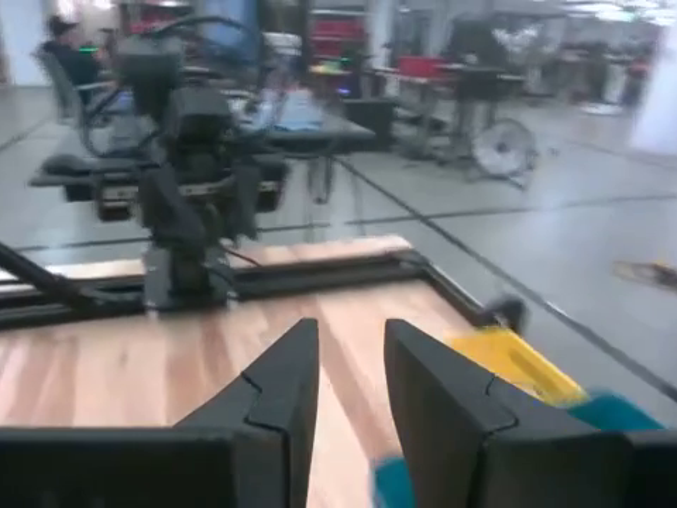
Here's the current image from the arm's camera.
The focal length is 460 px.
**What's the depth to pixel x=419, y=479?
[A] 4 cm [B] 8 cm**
B

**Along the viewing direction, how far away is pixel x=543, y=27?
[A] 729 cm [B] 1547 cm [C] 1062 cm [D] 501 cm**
D

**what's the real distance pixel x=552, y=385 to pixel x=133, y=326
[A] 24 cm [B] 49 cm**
B

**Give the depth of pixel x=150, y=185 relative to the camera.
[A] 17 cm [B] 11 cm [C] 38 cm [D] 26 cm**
C

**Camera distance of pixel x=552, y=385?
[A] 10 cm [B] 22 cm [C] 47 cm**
C

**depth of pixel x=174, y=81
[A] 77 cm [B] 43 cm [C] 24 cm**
B

